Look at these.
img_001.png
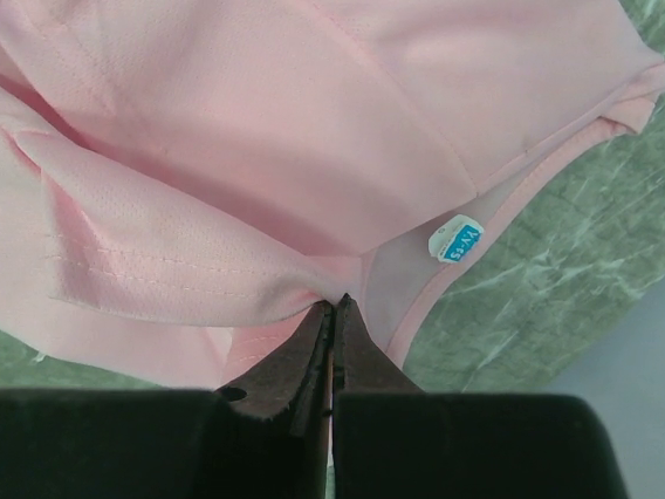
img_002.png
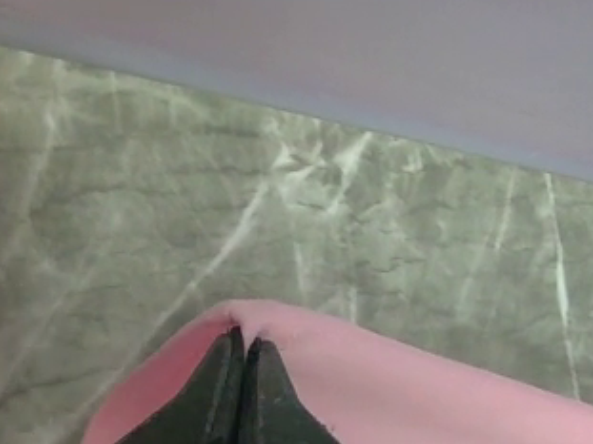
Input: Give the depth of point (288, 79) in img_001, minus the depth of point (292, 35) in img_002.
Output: -47 millimeters
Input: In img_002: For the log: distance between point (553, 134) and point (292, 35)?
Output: 119 millimeters
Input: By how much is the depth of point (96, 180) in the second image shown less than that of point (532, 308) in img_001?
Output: 40 millimeters
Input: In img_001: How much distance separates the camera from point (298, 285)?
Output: 146 millimeters
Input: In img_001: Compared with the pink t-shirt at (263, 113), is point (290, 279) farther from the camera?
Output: no
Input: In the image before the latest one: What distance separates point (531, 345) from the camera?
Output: 275 millimeters
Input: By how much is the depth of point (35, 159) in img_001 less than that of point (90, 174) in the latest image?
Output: 82 millimeters
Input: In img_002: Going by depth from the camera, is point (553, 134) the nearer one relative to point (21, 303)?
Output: no
